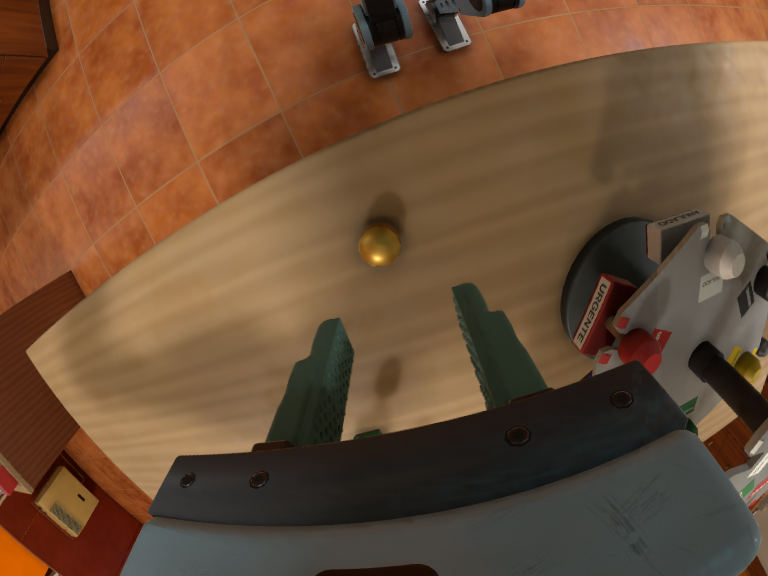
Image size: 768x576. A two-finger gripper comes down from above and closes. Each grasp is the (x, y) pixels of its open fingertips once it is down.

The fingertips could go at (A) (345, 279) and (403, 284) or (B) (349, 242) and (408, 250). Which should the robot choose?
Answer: B

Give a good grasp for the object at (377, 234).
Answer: [[345, 240], [414, 245]]

